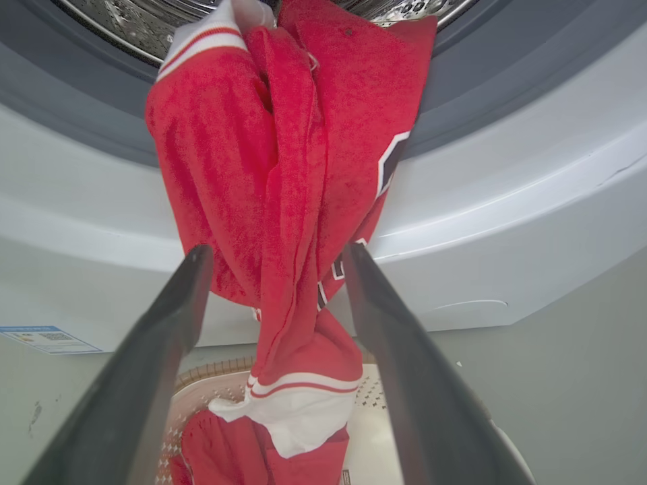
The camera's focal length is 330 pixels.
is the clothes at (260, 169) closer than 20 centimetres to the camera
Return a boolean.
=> True
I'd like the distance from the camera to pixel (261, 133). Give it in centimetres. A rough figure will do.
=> 15 centimetres
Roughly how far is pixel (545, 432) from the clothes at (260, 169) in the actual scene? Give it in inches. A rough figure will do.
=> 19 inches
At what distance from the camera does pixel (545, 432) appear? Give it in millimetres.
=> 434 millimetres
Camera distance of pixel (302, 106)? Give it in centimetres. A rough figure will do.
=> 15 centimetres
